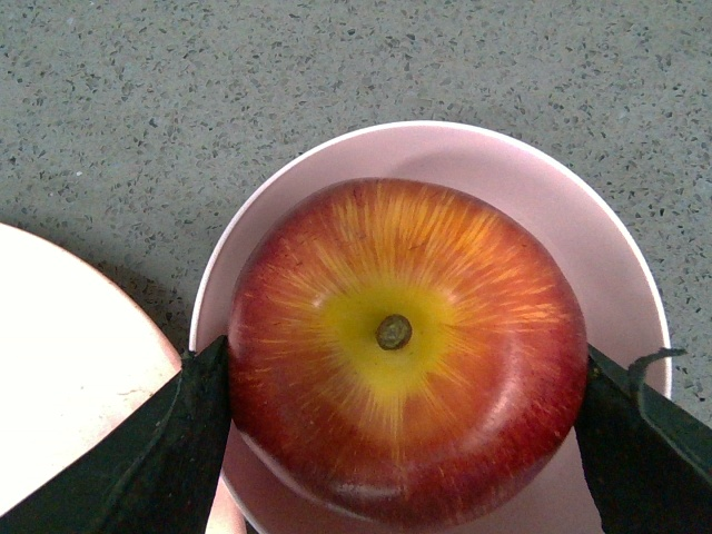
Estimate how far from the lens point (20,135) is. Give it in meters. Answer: 0.169m.
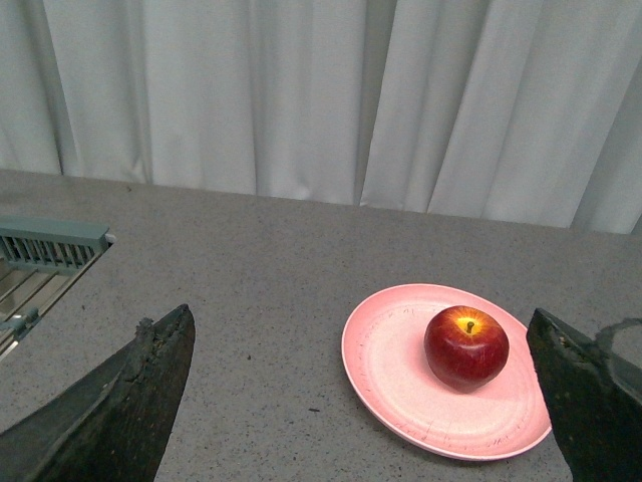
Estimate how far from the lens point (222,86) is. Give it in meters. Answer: 0.668m.
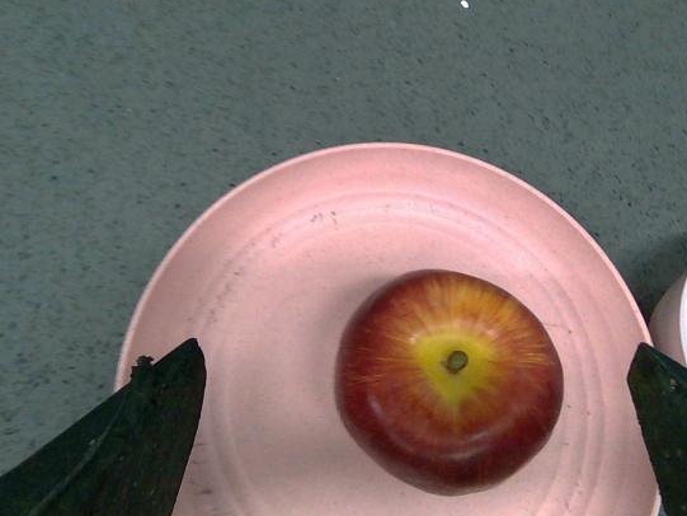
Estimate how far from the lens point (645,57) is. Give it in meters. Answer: 0.325m.
